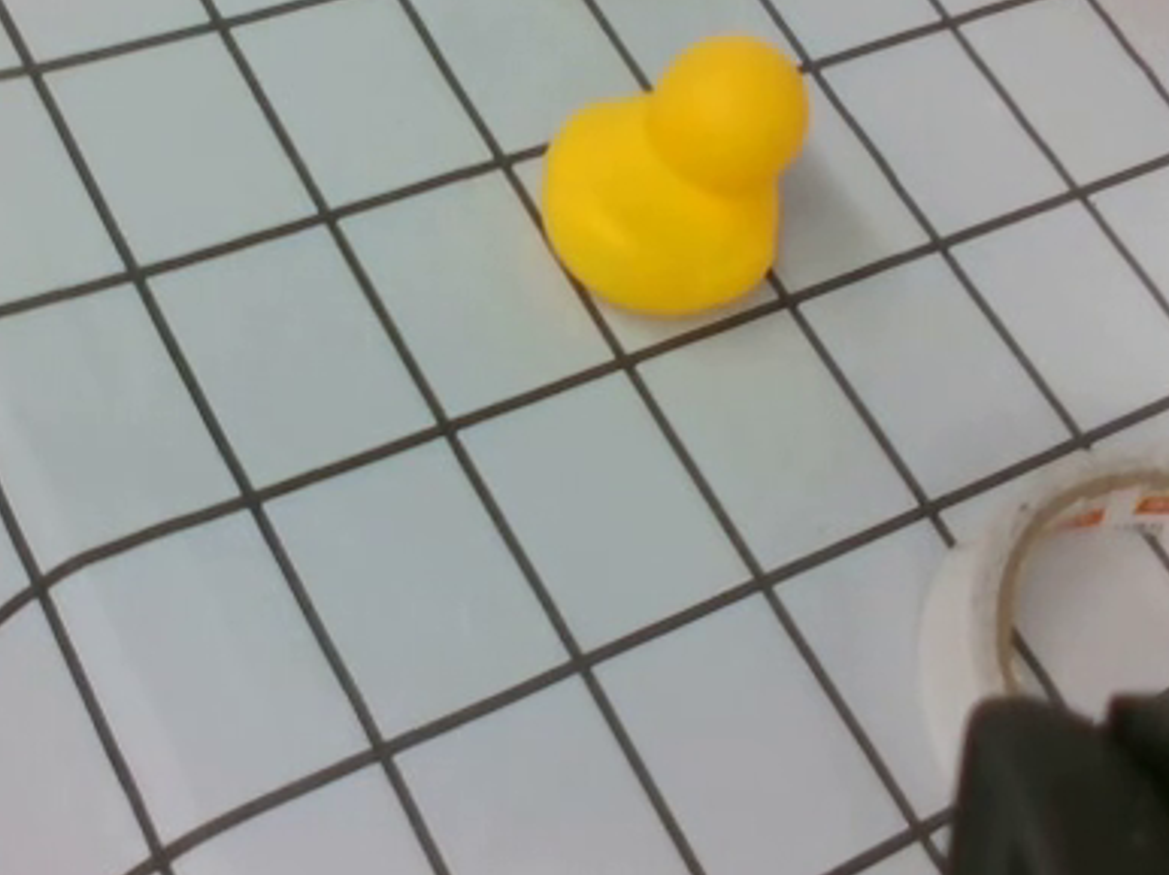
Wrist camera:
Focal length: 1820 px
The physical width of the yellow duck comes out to 4.6 cm.
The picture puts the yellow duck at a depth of 35.4 cm.
